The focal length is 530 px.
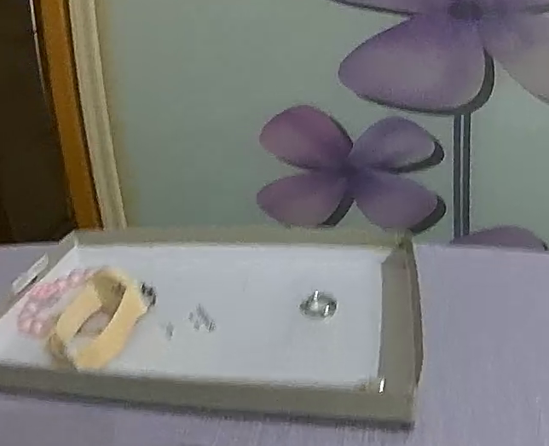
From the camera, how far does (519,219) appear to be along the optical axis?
2.462 feet

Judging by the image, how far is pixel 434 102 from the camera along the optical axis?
713 mm

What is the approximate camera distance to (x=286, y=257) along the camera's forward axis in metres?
0.423

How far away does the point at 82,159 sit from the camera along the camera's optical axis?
31.98 inches

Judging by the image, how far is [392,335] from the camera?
0.319m

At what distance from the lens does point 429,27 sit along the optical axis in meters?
0.673

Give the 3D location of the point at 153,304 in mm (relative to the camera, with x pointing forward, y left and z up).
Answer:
(375, 89, -57)

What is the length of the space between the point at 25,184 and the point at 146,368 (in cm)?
213.1

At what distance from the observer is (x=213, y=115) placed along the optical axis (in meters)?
0.779

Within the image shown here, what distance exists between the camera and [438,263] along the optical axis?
0.412 metres

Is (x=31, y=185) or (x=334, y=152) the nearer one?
(x=334, y=152)

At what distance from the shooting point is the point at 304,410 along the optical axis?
25.0cm

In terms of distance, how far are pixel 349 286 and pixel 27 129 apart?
2209mm

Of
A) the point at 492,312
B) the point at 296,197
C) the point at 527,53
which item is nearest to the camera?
the point at 492,312

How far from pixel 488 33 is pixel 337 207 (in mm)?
347

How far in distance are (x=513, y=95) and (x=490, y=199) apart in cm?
16.6

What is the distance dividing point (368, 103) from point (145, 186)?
1.226 ft

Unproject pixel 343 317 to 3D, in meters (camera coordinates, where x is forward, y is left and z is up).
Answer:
(0.344, -0.046, -0.062)

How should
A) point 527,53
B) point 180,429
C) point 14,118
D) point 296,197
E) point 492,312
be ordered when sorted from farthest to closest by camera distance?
point 14,118 → point 296,197 → point 527,53 → point 492,312 → point 180,429

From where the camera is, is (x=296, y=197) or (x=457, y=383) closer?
(x=457, y=383)

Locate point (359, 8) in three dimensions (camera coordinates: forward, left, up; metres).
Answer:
(0.681, -0.110, 0.302)

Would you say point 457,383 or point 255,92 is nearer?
point 457,383

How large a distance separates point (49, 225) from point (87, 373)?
7.651 feet
